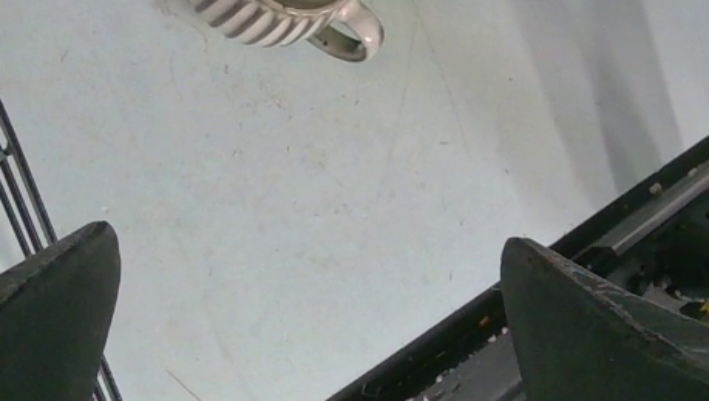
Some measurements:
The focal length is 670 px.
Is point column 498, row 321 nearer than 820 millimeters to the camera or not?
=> Yep.
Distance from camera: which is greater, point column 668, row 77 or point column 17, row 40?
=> Point column 668, row 77.
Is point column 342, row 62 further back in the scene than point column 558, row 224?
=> Nope.
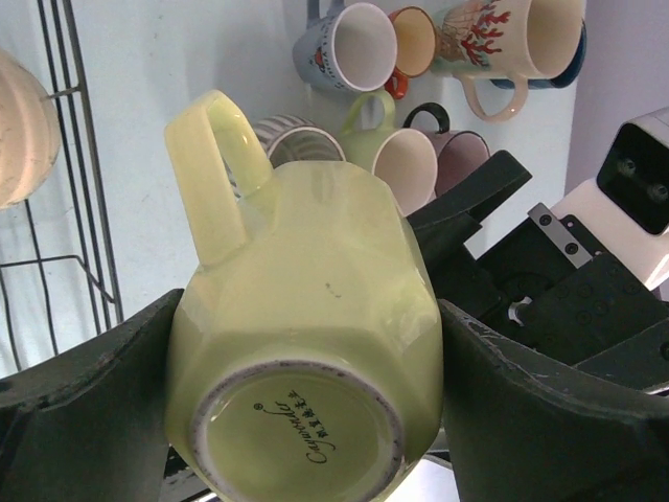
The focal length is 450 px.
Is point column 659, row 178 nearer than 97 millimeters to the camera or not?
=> Nope.
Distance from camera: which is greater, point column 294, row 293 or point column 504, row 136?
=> Point column 504, row 136.
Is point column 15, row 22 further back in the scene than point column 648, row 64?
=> Nope.
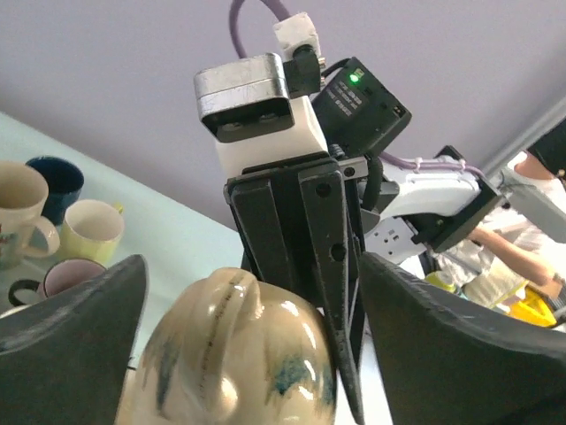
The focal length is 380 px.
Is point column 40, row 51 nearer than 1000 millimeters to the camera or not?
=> Yep.
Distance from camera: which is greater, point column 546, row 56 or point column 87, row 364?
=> Point column 546, row 56.
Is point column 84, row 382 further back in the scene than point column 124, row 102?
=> Nope.
